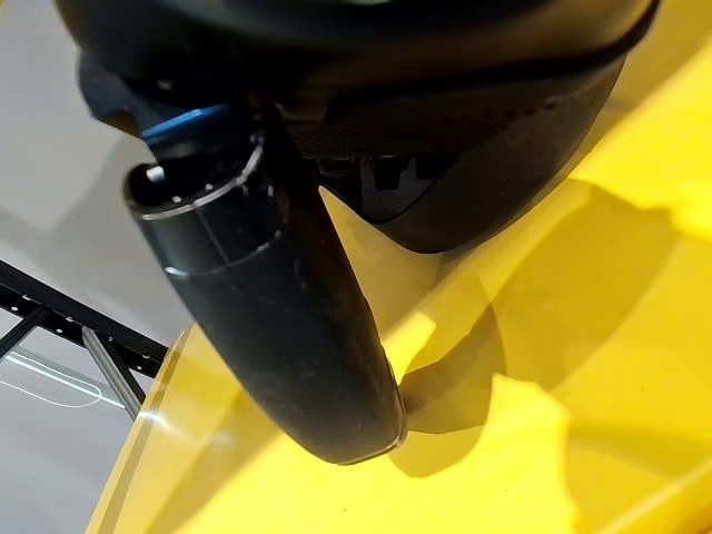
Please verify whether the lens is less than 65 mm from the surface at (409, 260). no
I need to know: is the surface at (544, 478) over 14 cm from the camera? no
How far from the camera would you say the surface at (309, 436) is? About 7.1 cm from the camera.
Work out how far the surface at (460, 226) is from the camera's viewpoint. Approximately 12.4 cm.
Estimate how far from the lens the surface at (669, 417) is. About 7.7 cm.
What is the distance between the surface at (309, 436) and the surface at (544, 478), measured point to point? 6.1 cm or so.
